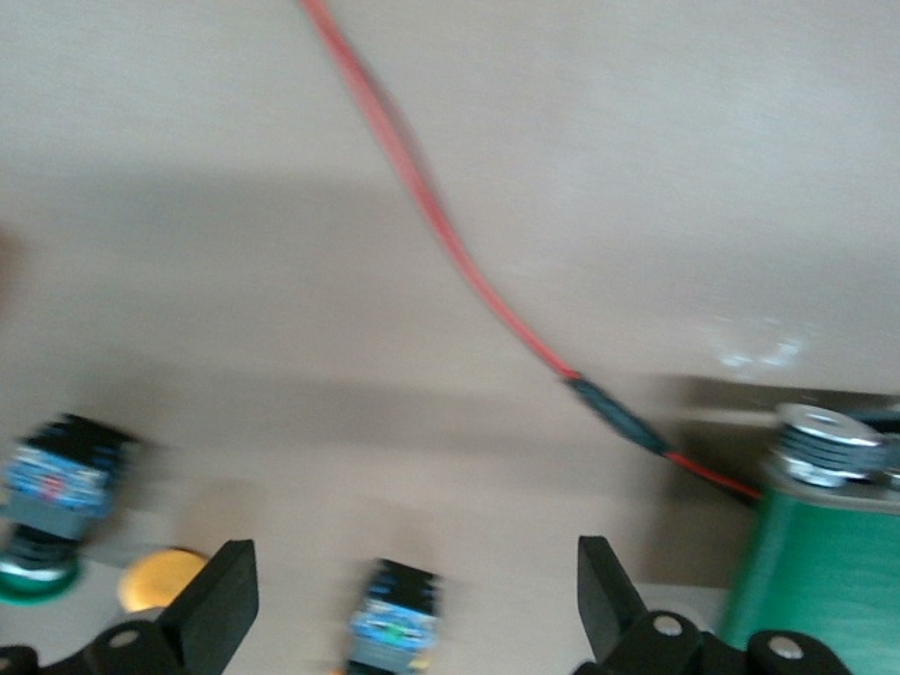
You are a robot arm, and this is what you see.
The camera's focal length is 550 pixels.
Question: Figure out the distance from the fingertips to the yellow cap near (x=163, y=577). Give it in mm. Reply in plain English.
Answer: The gap is 161mm.

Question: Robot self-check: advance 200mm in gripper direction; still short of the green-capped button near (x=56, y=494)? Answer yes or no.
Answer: No

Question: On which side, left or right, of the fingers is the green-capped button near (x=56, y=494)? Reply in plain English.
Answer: Left, that's it.

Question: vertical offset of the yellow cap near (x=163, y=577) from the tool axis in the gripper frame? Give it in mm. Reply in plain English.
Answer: Move 55mm down.

